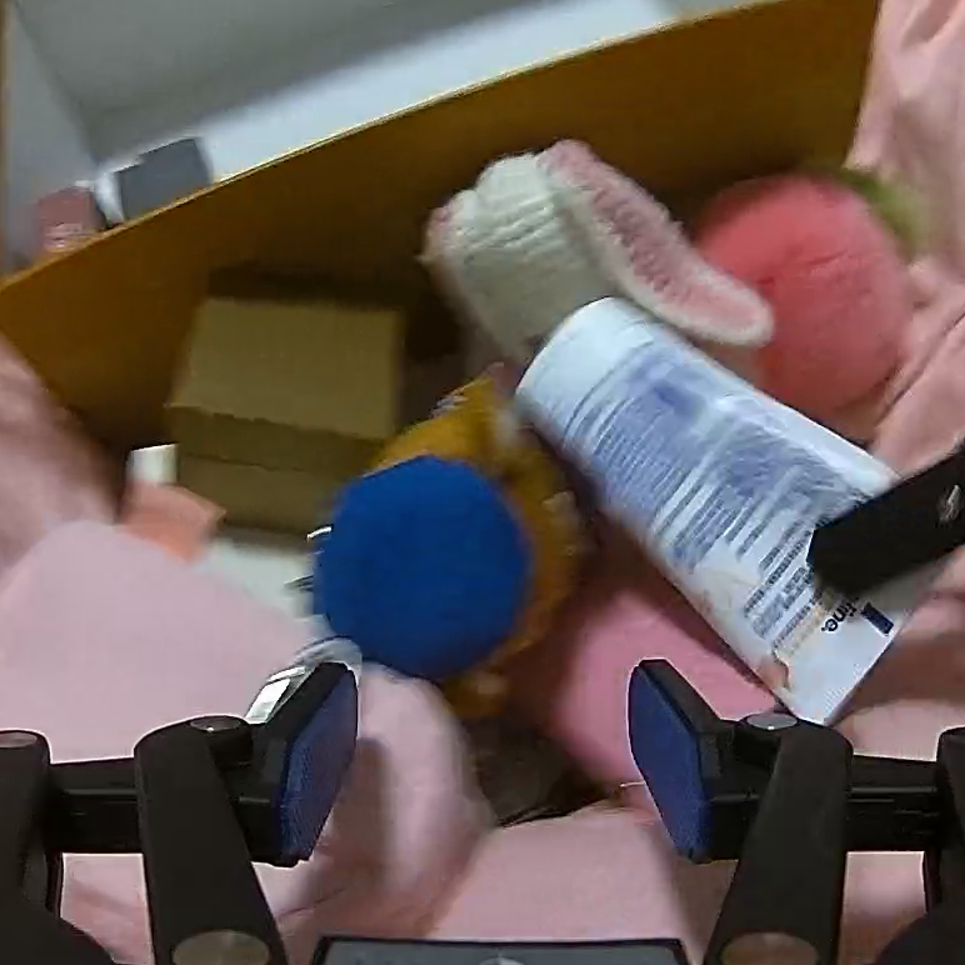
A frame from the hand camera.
Does the pink fuzzy ball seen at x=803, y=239 sit sideways between the blue pompom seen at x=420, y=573 and the image's left edge?
A. no
B. yes
A
To grab the pink fuzzy ball from the side while staying clear of the blue pompom, approach from its left or right side, camera's view?
A. left
B. right
B
